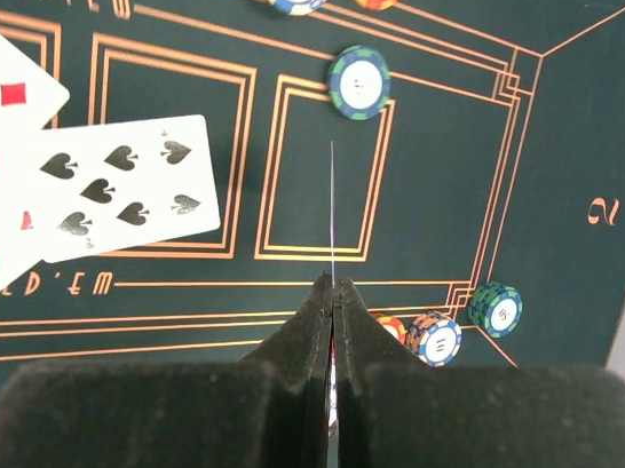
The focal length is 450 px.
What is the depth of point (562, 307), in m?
0.43
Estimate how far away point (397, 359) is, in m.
0.08
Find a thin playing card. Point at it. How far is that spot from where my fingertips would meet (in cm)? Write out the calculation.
Where the fingertips would meet: at (333, 288), depth ≈ 14.9 cm
Thin playing card: at (125, 184), depth ≈ 22.8 cm
Forward = object depth - fingertip depth = 22.8 - 14.9 = 7.9 cm
Right of the fingertips ≈ -10.7 cm
Down from the fingertips ≈ -4.2 cm
Total distance = √(forward² + right² + down²) = √(7.9² + (-10.7)² + (-4.2)²) = 13.9 cm
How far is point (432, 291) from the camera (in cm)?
34.5
